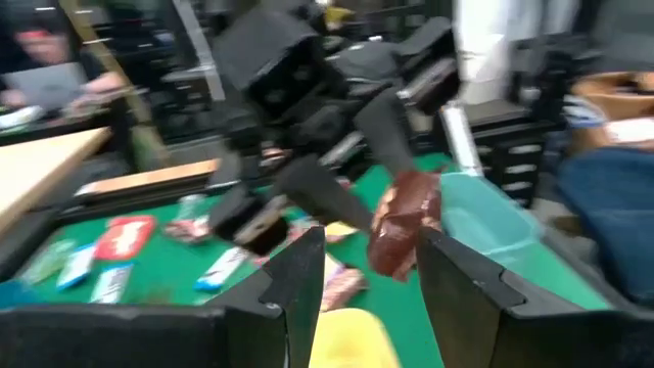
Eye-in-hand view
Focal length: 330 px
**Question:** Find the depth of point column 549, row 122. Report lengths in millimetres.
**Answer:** Approximately 646 millimetres.

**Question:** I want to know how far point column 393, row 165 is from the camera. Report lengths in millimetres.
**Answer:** Approximately 173 millimetres.

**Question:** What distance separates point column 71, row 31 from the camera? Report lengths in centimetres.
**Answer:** Approximately 188.3 centimetres.

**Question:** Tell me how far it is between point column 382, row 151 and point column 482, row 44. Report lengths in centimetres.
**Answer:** Approximately 345.8 centimetres.

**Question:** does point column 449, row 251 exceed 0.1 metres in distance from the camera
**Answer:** No.

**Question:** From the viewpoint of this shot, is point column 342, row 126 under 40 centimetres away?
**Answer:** Yes.

